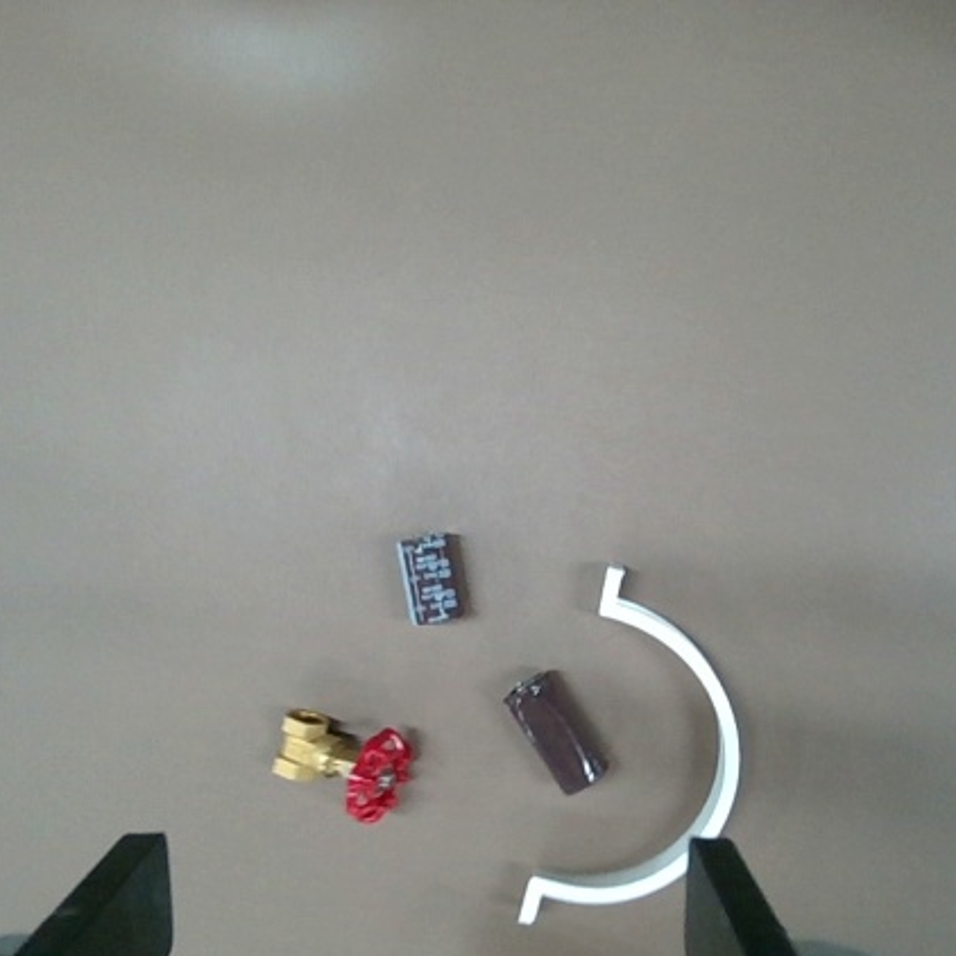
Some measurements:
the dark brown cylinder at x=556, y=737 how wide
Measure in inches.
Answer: 1.2 inches
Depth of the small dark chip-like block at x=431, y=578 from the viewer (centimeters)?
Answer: 46.8 centimeters
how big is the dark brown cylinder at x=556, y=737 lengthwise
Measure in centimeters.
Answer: 6.6 centimeters
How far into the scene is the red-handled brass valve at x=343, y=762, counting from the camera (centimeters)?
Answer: 48.0 centimeters
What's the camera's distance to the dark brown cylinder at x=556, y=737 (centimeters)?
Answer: 45.8 centimeters
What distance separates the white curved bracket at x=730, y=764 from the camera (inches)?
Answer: 17.8 inches
